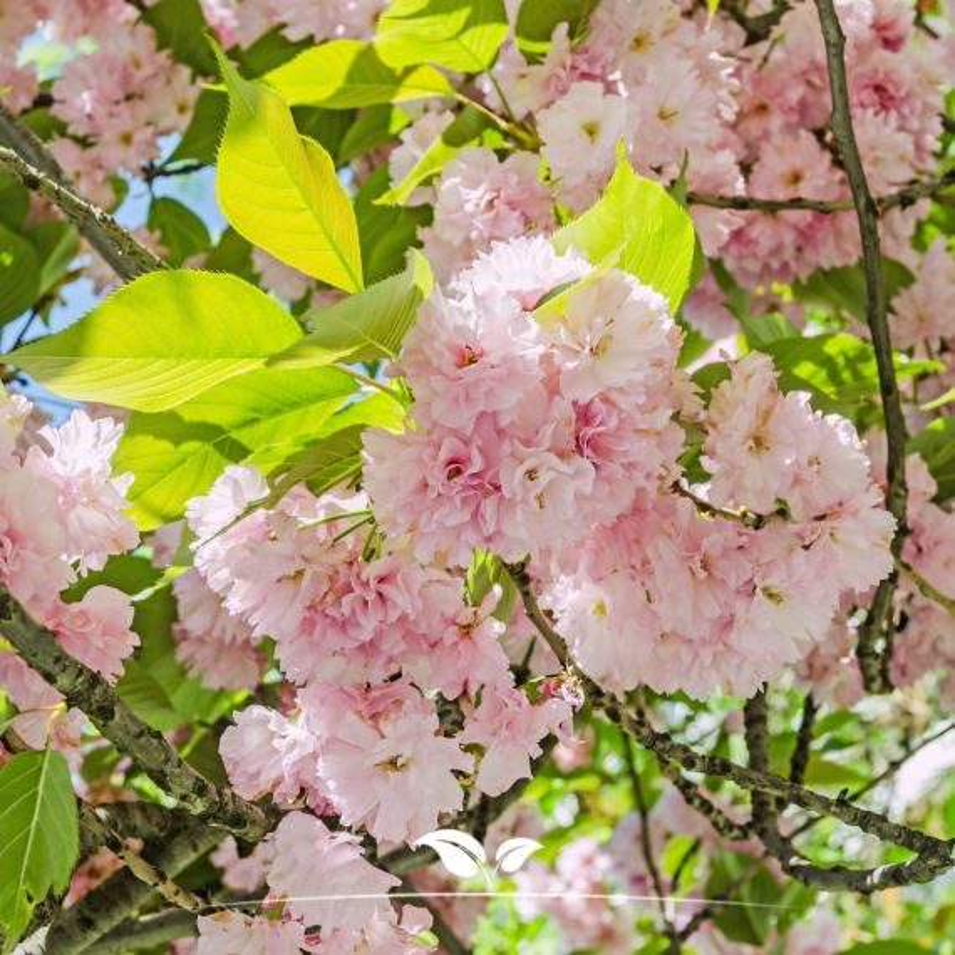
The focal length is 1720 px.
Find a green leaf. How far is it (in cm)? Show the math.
Location: (161, 342)
Edges: (4, 359), (289, 315)
Apparent size = sqrt((289 - 4)^2 + (359 - 315)^2) = 288 px
True size ≈ 8.5 cm
Depth = focal length * true size / apparent size = 1720 * 8.5 / 288 = 50.8 cm
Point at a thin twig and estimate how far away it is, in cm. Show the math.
Location: (825, 205)
Edges: (687, 201), (952, 185)
Apparent size = sqrt((952 - 687)^2 + (201 - 185)^2) = 265 px
True size ≈ 11.7 cm
Depth = focal length * true size / apparent size = 1720 * 11.7 / 265 = 75.9 cm
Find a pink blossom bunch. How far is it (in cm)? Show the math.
Location: (724, 560)
Edges: (593, 677), (855, 436)
Apparent size = sqrt((855 - 593)^2 + (677 - 436)^2) = 356 px
True size ≈ 11.1 cm
Depth = focal length * true size / apparent size = 1720 * 11.1 / 356 = 53.6 cm
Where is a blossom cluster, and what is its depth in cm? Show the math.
Location: (612, 480)
Edges: (406, 344), (833, 605)
Apparent size = sqrt((833 - 406)^2 + (605 - 344)^2) = 500 px
True size ≈ 15.1 cm
Depth = focal length * true size / apparent size = 1720 * 15.1 / 500 = 51.9 cm
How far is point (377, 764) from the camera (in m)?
0.51
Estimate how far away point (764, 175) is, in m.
0.87
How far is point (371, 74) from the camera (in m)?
0.81
